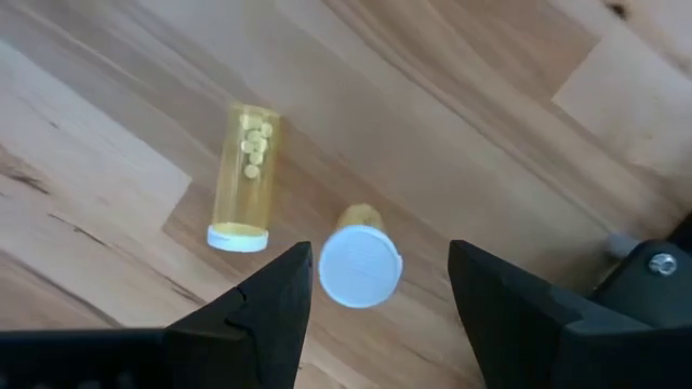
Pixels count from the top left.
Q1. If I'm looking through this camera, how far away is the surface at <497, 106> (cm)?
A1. 16.6 cm

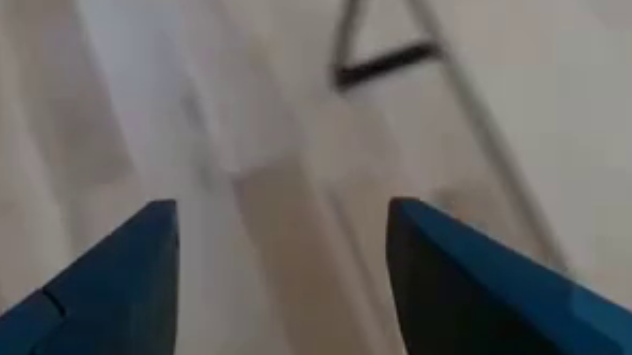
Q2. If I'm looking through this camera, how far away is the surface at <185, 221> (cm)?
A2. 34.9 cm

